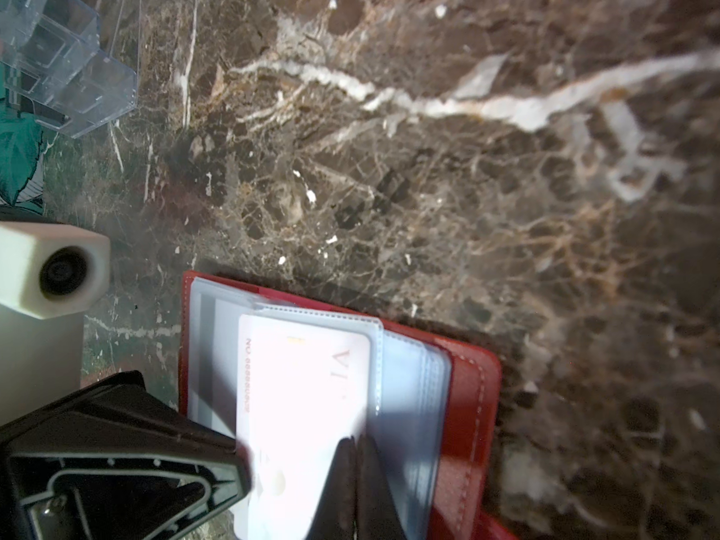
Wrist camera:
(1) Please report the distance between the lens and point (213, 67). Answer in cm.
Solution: Measured from the camera, point (213, 67) is 16.2 cm away.
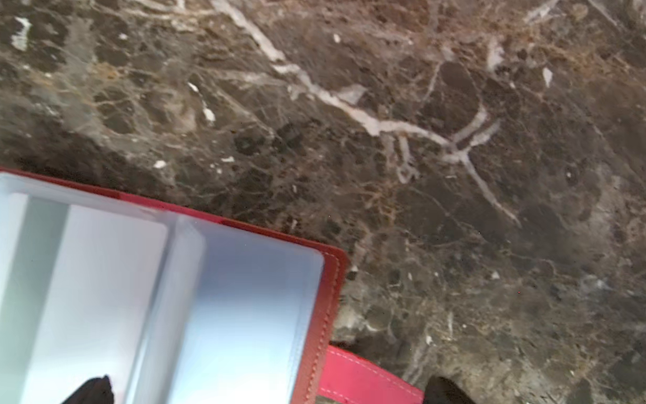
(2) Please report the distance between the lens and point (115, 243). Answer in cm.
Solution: Measured from the camera, point (115, 243) is 12.3 cm away.
